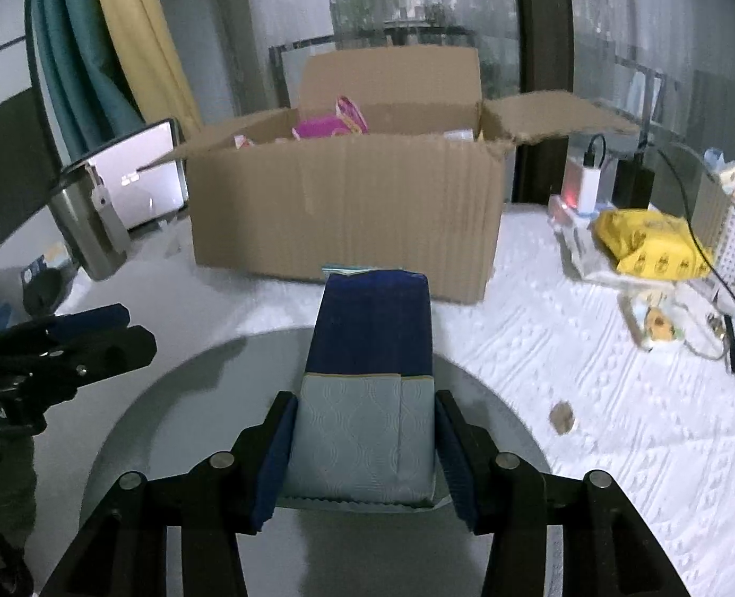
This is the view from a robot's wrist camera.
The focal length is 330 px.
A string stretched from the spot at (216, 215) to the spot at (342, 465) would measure 0.234 m.
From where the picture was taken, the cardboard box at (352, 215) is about 0.219 m away.
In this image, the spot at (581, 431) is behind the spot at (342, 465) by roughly 0.067 m.
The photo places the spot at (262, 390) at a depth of 0.209 m.
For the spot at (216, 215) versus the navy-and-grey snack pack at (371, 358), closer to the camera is the navy-and-grey snack pack at (371, 358).
